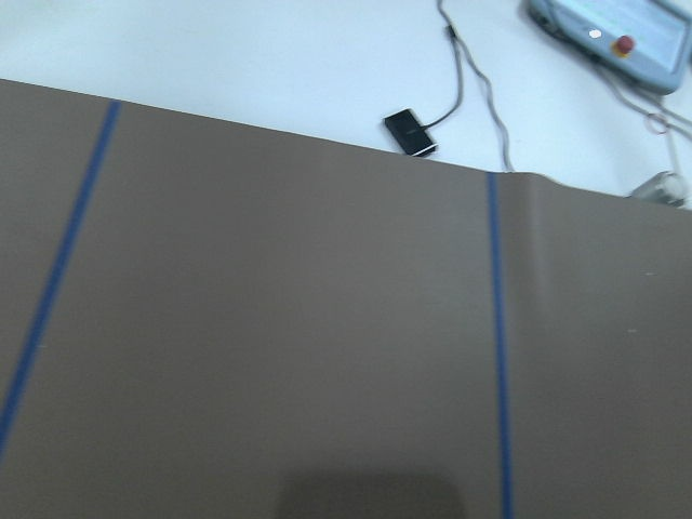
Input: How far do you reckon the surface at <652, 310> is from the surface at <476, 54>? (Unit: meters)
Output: About 0.432 m.
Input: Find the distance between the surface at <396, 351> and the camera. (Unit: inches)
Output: About 17.6 in.
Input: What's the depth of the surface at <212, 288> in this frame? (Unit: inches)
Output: About 17.0 in.
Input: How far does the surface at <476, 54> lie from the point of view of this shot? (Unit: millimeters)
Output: About 733 mm.
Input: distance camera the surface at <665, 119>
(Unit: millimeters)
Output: About 801 mm.
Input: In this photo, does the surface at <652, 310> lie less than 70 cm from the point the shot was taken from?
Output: Yes.
